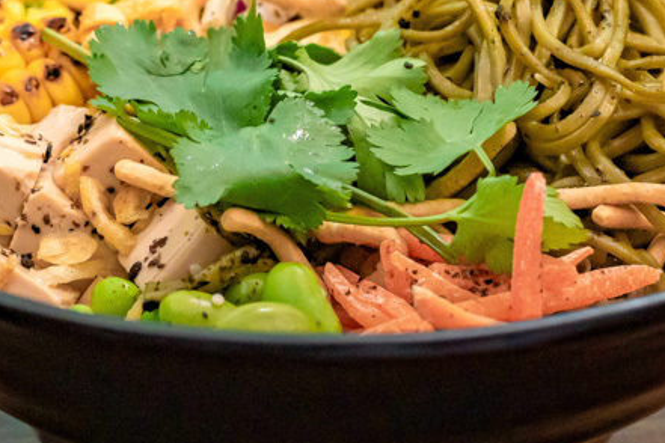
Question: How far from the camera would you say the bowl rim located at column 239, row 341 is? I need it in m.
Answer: around 0.239 m

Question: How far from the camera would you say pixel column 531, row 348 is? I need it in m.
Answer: around 0.241 m

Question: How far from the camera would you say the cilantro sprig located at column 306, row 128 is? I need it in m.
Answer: around 0.310 m

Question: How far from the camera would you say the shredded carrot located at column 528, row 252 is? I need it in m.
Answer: around 0.285 m

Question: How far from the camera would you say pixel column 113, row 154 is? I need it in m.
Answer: around 0.325 m

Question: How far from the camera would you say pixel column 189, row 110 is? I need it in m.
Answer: around 0.315 m

